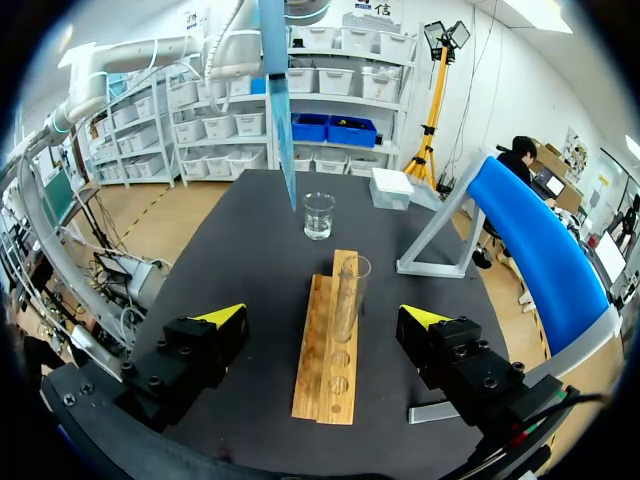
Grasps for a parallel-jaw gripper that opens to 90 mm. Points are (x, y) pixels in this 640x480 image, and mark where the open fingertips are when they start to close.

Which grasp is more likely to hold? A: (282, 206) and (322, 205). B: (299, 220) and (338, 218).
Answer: B

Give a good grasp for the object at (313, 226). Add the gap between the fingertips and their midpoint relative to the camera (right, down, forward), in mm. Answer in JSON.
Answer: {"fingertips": [[298, 212], [338, 214]], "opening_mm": 84, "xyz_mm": [-13, -41, 442]}

